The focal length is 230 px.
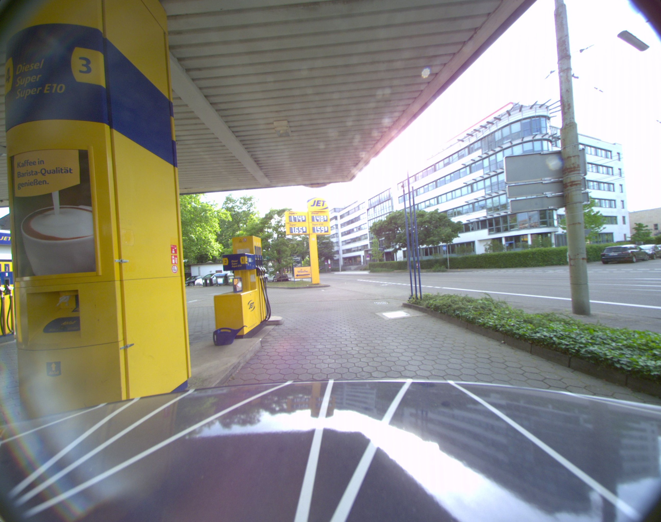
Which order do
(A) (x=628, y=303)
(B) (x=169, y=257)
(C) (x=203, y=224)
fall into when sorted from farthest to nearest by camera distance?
1. (C) (x=203, y=224)
2. (A) (x=628, y=303)
3. (B) (x=169, y=257)

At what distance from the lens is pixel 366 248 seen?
63.5 metres

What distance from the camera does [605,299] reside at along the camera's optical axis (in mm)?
8382

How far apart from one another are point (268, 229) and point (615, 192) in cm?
6443

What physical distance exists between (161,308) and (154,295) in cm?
16

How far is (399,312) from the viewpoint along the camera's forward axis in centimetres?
812

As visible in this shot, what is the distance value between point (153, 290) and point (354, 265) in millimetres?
65084

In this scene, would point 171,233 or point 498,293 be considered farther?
point 498,293

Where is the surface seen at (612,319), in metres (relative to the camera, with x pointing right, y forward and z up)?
(7.30, 6.05, -1.45)

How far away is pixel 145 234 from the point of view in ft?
7.64

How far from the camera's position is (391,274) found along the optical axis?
3225cm

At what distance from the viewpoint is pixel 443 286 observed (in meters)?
15.2

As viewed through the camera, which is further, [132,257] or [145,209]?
[145,209]

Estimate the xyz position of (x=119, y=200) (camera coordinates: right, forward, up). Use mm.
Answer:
(-1885, 2059, 562)

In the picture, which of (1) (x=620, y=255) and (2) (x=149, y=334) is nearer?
(2) (x=149, y=334)

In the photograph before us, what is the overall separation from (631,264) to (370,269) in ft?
120

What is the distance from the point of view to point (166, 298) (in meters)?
2.54

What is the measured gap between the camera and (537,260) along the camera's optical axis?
944 inches

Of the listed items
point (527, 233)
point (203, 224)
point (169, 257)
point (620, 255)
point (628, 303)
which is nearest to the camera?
point (169, 257)

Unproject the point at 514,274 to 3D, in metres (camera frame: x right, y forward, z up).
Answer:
(15.08, 19.20, -0.93)

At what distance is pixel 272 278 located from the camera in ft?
101

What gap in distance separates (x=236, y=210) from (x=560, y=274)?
60.3 m

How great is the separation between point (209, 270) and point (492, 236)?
43659 mm
